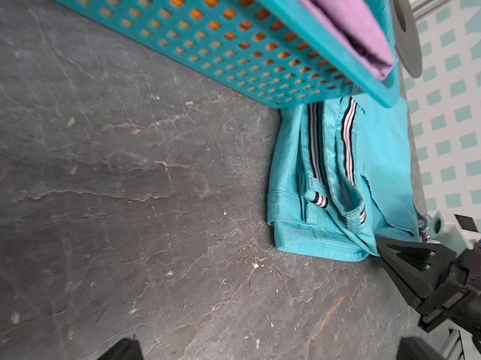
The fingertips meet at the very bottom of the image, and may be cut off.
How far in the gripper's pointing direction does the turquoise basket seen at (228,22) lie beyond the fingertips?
111 millimeters or so.
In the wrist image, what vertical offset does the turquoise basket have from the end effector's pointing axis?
Around 106 millimeters up, I think.
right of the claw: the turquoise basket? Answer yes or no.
No.
